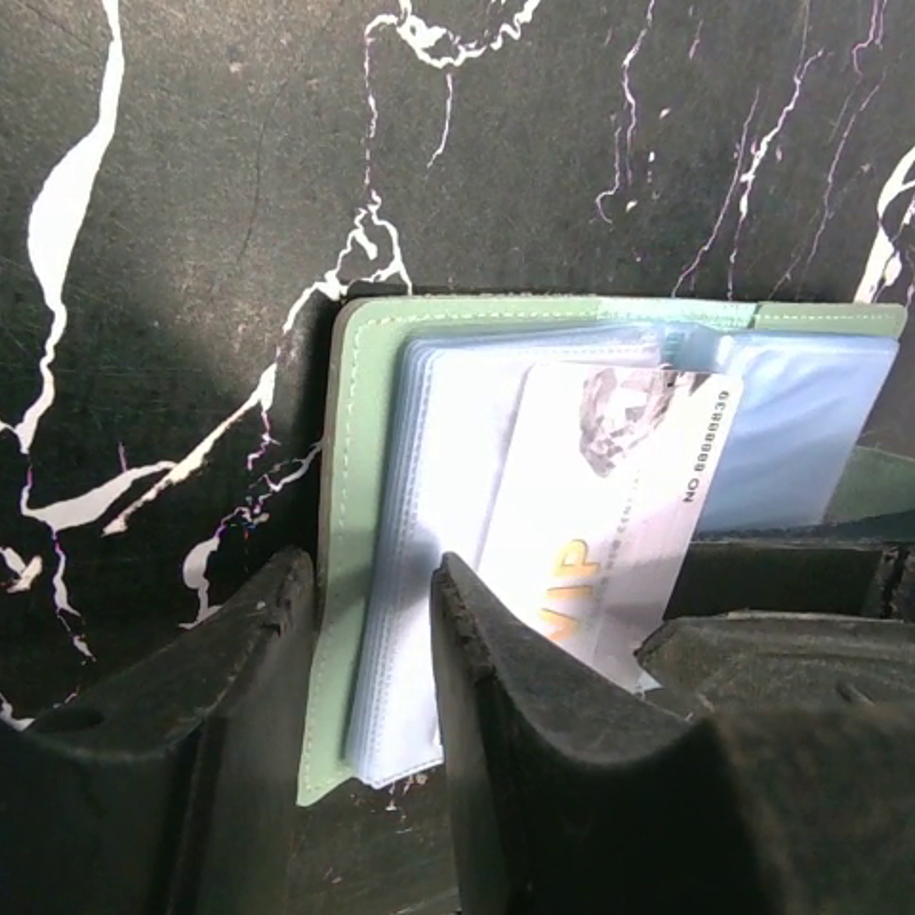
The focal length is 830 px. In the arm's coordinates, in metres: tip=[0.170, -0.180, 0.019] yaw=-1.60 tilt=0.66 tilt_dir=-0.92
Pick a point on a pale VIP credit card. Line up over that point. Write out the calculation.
Pale VIP credit card: pixel (622, 427)
Spot straight below the gripper: (366, 563)
Gap right in the picture ≈ 0.054 m
Gap up in the picture ≈ 0.018 m
Picture right, in the arm's axes = (cos(yaw), sin(yaw)) = (cos(-1.60), sin(-1.60)) = (-0.029, -1.000)
Picture up, in the arm's axes = (-sin(yaw), cos(yaw)) = (1.000, -0.029)
Move = gap right × picture right + gap up × picture up = 0.054 × (-0.029, -1.000) + 0.018 × (1.000, -0.029) = (0.016, -0.055) m
New position = tip + move = (0.170, -0.180) + (0.016, -0.055) = (0.186, -0.235) m
Distance to move = √(0.016² + (-0.055)²) = 0.057 m
Lined up before moving (within 0.02 m)? 0.057 ≥ 0.02, so no
